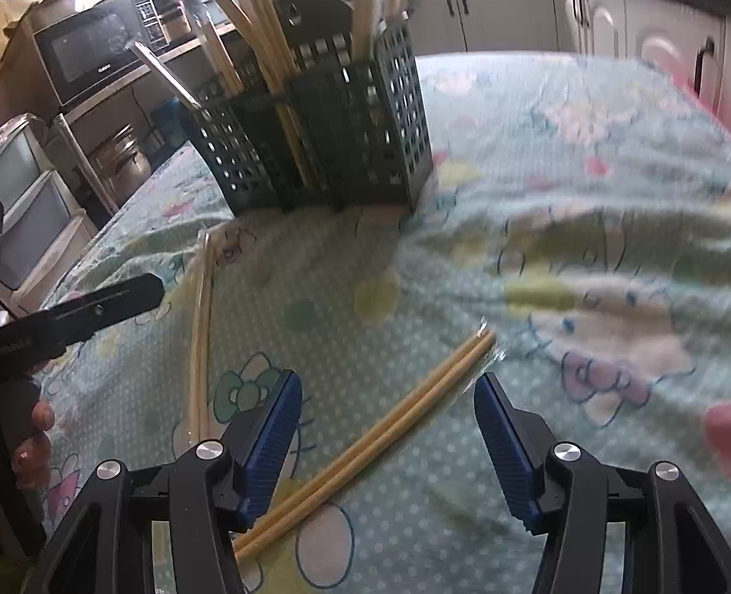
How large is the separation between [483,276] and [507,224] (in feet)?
0.129

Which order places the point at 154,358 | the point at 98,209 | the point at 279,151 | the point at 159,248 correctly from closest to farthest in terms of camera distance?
the point at 154,358 → the point at 279,151 → the point at 159,248 → the point at 98,209

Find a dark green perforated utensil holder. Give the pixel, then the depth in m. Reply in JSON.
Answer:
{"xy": [332, 137], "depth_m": 0.218}

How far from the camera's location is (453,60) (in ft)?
1.514

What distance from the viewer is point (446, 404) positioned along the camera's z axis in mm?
144

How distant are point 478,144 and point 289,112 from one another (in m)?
0.155

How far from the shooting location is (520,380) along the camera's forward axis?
5.50 inches

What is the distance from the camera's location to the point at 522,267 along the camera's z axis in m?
0.178

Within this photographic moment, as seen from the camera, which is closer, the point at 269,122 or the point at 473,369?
the point at 473,369

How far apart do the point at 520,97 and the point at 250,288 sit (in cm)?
33.0

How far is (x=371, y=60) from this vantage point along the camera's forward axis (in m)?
0.167

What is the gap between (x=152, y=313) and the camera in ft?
0.825

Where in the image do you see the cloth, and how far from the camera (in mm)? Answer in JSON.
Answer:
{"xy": [570, 256], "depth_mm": 172}

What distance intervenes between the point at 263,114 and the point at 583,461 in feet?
0.827

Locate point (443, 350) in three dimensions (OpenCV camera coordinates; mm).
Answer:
(35, 24, 162)

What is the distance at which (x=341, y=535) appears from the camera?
0.119 m

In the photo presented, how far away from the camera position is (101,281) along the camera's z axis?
323 millimetres

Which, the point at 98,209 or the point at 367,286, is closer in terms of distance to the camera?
the point at 367,286

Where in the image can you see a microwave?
(89,48)

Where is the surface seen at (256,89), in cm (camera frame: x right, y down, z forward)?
(-8.2, -15.0, 22.6)
